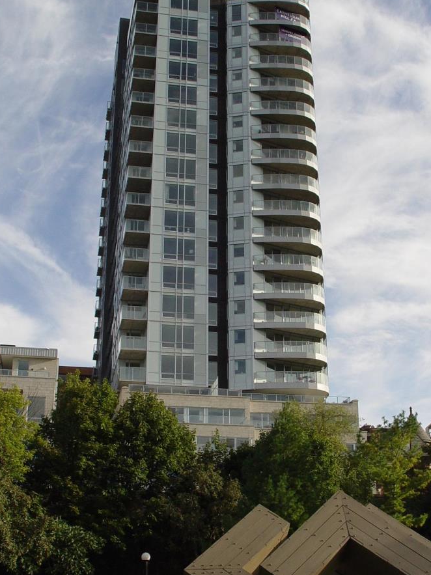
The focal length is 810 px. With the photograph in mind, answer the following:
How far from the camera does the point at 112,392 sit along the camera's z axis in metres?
47.6

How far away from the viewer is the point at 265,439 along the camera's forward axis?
44623 mm

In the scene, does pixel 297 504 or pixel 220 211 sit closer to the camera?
pixel 297 504

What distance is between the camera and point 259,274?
7497cm

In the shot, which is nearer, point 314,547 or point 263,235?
point 314,547

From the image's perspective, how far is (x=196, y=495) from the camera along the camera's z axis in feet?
144

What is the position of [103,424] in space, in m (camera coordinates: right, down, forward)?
(-6.24, 7.61, 45.17)

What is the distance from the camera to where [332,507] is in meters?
18.6

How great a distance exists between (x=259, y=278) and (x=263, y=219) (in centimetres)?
634

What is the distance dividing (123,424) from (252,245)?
33.2 m

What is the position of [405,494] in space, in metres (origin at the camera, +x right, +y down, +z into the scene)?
(10.07, 10.95, 42.35)

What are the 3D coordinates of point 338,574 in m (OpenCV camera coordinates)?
(3.09, 7.18, 20.07)

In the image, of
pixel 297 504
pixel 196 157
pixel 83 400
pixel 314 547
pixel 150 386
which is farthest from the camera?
pixel 196 157

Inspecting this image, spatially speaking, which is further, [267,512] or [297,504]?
[297,504]

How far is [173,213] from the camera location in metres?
75.6

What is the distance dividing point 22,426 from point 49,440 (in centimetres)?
240

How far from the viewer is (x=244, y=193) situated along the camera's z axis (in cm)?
7783

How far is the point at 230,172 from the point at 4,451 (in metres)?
45.9

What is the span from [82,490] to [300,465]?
1181 cm

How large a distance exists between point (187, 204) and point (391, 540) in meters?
60.2

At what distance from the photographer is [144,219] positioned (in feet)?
257

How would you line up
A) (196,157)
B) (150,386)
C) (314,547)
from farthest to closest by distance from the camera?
(196,157) > (150,386) > (314,547)

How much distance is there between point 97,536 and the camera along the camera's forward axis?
42439 millimetres
